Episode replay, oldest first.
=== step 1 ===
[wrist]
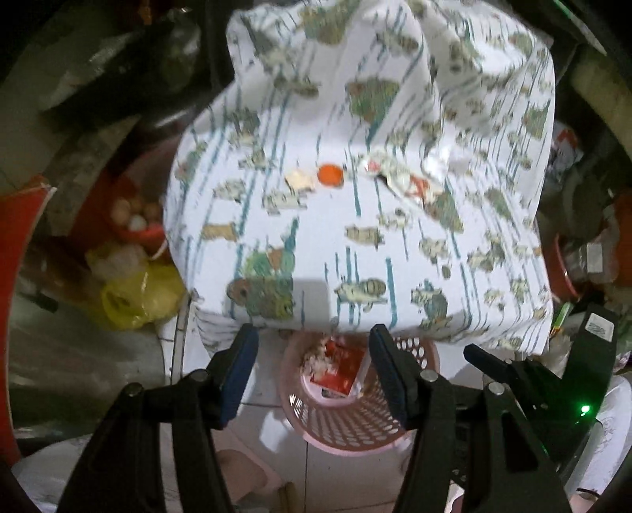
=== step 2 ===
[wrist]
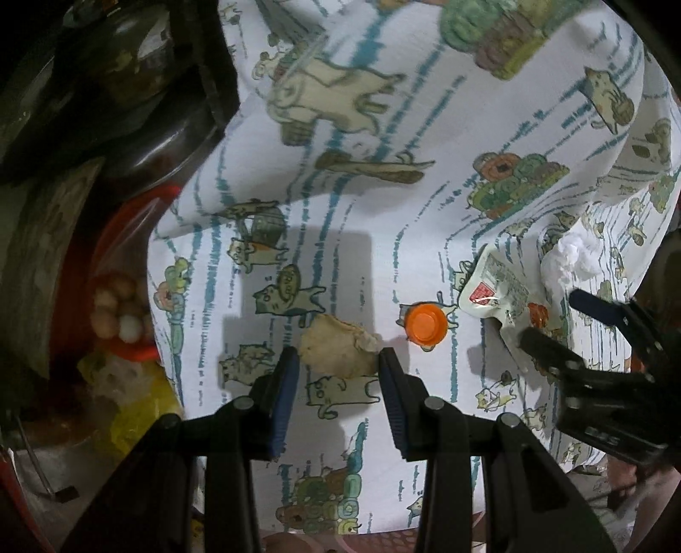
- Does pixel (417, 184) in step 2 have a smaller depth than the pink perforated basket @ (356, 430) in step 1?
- yes
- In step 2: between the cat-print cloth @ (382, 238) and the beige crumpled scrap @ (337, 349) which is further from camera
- the cat-print cloth
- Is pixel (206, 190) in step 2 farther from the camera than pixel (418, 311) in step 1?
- no
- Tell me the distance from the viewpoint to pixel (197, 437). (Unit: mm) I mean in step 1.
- 48 mm
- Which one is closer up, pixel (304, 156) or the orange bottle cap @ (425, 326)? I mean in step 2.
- pixel (304, 156)
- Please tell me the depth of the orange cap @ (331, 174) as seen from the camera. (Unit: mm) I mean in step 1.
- 290 mm
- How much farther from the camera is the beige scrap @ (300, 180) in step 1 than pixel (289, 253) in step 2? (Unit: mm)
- 107 mm
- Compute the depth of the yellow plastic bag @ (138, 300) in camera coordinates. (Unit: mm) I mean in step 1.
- 319 mm
